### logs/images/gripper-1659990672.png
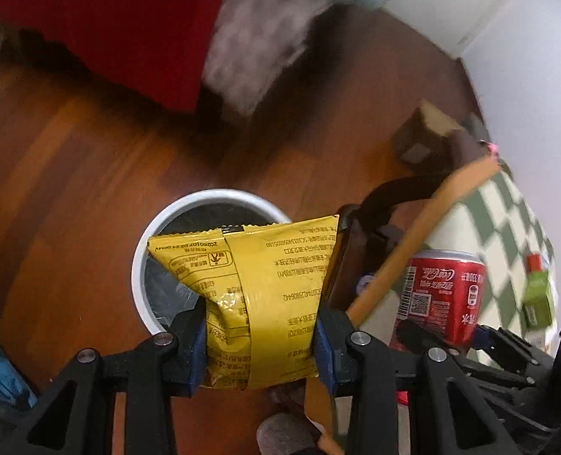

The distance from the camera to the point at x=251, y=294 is 3.6in.
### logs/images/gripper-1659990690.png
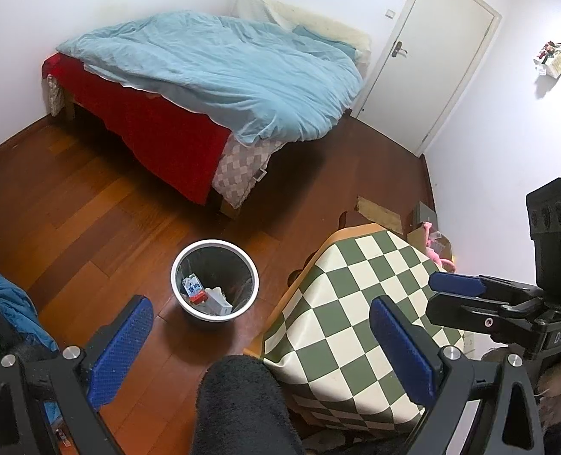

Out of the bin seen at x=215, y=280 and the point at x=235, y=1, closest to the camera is the bin seen at x=215, y=280.
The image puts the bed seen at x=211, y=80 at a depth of 30.0in.
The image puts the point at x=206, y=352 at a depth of 31.7in.
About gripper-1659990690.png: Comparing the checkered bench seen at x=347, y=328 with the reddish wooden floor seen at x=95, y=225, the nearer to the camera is the checkered bench.
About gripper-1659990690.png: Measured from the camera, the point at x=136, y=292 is 33.0in away.
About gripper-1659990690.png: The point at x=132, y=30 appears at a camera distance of 44.5in.
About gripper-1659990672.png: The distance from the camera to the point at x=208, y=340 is 3.6in.
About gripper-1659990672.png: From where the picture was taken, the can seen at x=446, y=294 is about 5.6in away.
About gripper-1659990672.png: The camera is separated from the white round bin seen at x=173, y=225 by 14.2in.
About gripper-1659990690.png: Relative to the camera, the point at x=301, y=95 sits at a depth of 41.3in.
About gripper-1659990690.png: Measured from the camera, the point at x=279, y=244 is 47.2in away.
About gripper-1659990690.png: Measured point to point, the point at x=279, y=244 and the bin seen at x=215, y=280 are 15.9in apart.
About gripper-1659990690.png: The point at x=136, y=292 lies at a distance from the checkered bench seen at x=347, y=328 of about 28.9in.
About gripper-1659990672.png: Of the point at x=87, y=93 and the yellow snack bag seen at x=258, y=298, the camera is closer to the yellow snack bag seen at x=258, y=298.
